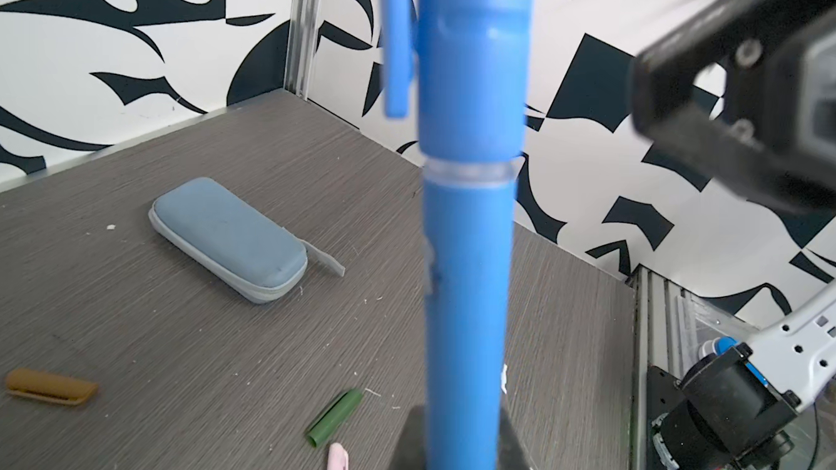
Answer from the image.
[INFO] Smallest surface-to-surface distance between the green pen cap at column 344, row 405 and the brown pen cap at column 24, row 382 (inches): 6.6 inches
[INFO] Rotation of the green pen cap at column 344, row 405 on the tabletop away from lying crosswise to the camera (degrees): 52 degrees
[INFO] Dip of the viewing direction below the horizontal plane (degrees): 40 degrees
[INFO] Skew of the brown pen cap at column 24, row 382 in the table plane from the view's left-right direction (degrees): 4 degrees
